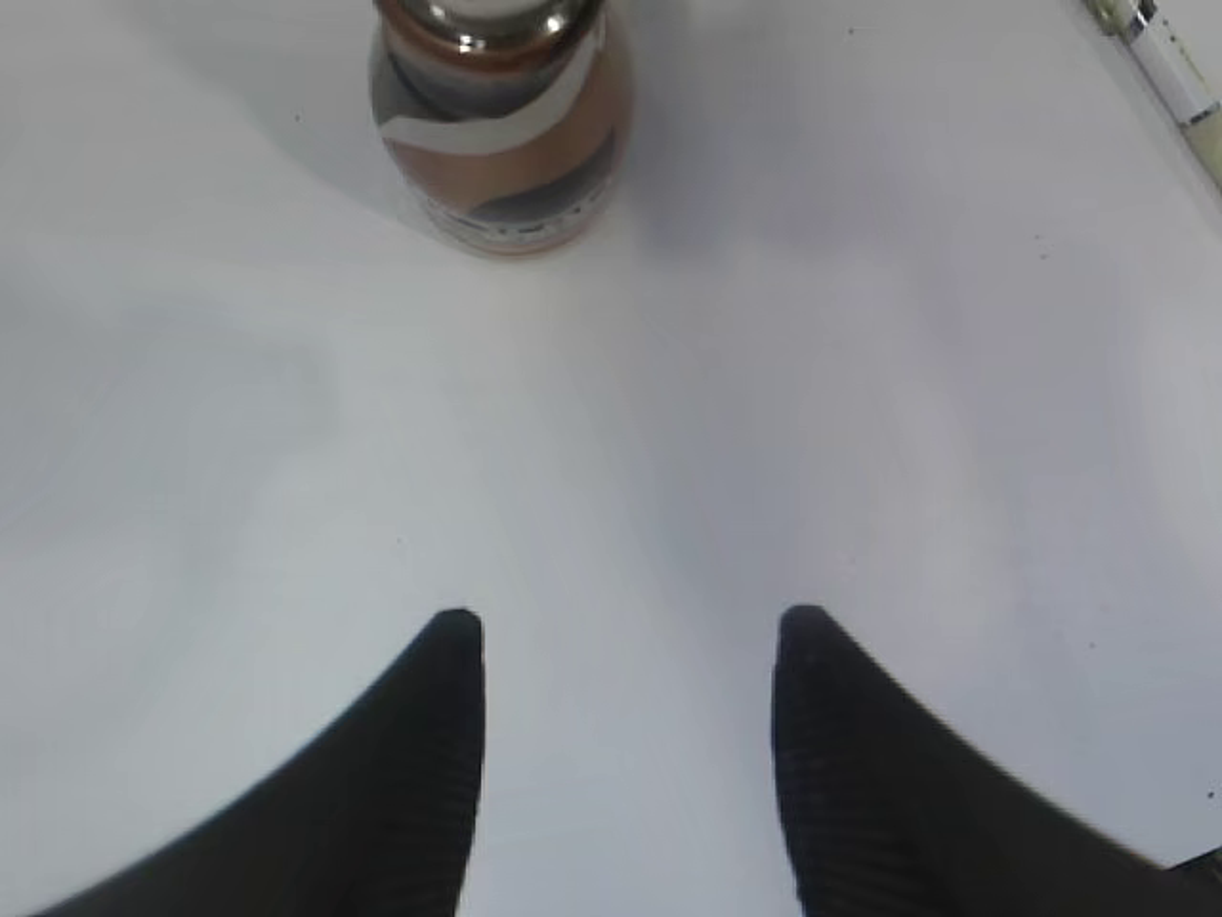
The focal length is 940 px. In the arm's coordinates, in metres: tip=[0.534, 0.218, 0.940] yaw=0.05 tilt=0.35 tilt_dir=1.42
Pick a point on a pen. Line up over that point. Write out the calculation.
Pen: at (1169, 85)
Where the gripper would land: (582, 515)
Offset right in the picture ~ 0.179 m
Offset up in the picture ~ 0.134 m
Picture right, in the arm's axes = (cos(yaw), sin(yaw)) = (cos(0.05), sin(0.05)) = (0.999, 0.050)
Picture up, in the arm's axes = (-sin(yaw), cos(yaw)) = (-0.050, 0.999)
Move = offset right * picture right + offset up * picture up = 0.179 * (0.999, 0.050) + 0.134 * (-0.050, 0.999) = (0.172, 0.143) m
New position = tip + move = (0.534, 0.218) + (0.172, 0.143) = (0.706, 0.361) m
Distance to move = sqrt(0.172**2 + 0.143**2) = 0.224 m
Lined up to begin with (within 0.02 m)? 0.224 >= 0.02, so no
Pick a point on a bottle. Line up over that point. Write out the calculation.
Bottle: at (503, 96)
Where the gripper would land: (582, 515)
Offset right in the picture ~ -0.020 m
Offset up in the picture ~ 0.088 m
Picture right, in the arm's axes = (cos(yaw), sin(yaw)) = (cos(0.05), sin(0.05)) = (0.999, 0.050)
Picture up, in the arm's axes = (-sin(yaw), cos(yaw)) = (-0.050, 0.999)
Move = offset right * picture right + offset up * picture up = -0.020 * (0.999, 0.050) + 0.088 * (-0.050, 0.999) = (-0.024, 0.087) m
New position = tip + move = (0.534, 0.218) + (-0.024, 0.087) = (0.510, 0.305) m
Distance to move = sqrt((-0.024)**2 + 0.087**2) = 0.090 m
Lined up to begin with (within 0.02 m)? 0.090 >= 0.02, so no
